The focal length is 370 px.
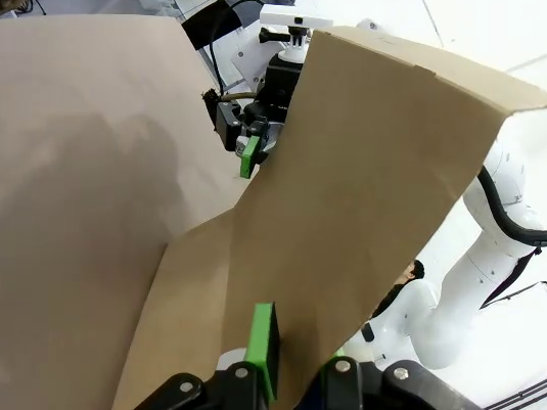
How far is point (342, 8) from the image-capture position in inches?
133.08

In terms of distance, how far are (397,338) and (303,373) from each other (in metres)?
0.75

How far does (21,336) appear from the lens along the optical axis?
169mm

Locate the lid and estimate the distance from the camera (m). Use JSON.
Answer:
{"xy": [375, 175], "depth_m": 0.125}

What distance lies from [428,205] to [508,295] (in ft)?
10.65

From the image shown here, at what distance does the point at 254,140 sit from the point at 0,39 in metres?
0.24

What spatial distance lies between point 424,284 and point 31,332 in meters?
0.88

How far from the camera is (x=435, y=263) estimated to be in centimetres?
304.1

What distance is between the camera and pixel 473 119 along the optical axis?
0.09 m

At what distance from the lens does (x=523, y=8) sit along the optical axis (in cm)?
297.9

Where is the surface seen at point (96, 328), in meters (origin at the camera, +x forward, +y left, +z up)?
(0.228, 0.124, -0.084)

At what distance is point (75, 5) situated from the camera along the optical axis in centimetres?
163.9

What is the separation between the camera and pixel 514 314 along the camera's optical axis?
8.017 ft

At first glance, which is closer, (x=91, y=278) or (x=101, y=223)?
(x=91, y=278)

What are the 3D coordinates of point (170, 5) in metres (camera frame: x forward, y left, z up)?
(3.011, 0.972, 1.840)

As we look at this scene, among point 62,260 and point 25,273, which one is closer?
point 25,273

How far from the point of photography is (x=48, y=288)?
20.5cm

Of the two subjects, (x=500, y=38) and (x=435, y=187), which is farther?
(x=500, y=38)
